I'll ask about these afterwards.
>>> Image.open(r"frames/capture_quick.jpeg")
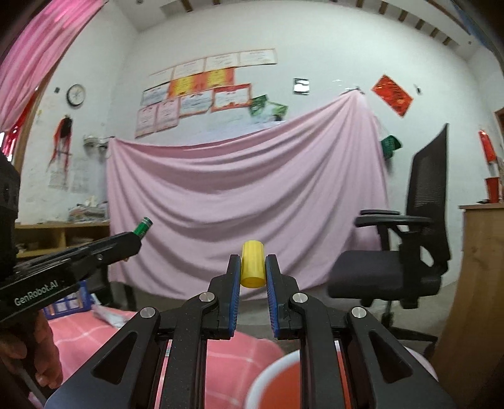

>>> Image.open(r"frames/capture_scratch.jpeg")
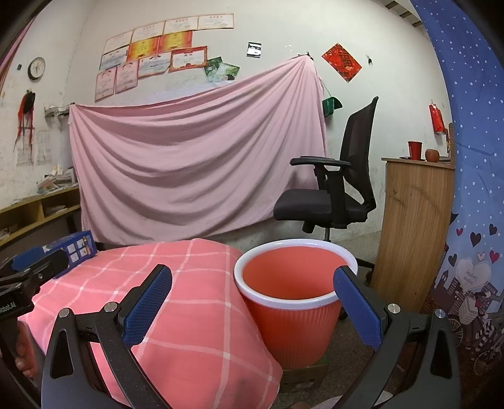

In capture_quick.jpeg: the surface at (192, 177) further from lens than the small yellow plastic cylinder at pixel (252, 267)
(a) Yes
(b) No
a
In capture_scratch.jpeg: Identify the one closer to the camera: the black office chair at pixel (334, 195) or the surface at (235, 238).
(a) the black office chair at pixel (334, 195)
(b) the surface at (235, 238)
a
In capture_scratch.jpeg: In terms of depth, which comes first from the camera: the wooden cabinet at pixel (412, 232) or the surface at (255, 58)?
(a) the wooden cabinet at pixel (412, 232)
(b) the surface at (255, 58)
a
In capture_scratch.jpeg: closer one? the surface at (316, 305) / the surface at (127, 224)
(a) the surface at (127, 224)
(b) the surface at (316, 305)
b
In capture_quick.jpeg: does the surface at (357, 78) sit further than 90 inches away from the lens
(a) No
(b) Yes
a
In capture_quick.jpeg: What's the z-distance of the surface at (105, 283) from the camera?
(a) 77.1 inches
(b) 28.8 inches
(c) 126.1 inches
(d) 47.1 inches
d
